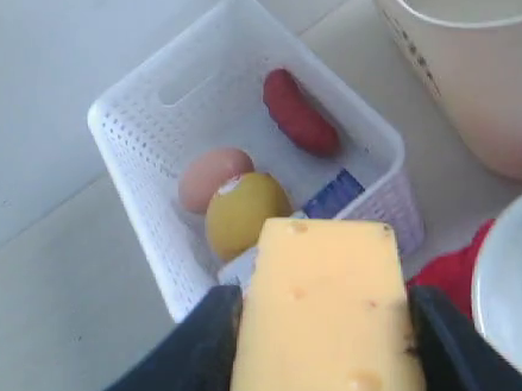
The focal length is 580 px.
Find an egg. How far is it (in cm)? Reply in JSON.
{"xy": [220, 164], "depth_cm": 41.8}
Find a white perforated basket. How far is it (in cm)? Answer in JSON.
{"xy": [190, 101], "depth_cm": 45.5}
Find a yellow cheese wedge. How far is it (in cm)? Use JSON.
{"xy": [328, 365], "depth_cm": 10.3}
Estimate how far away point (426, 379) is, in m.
0.100
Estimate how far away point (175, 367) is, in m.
0.084
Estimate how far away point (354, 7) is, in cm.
50.7
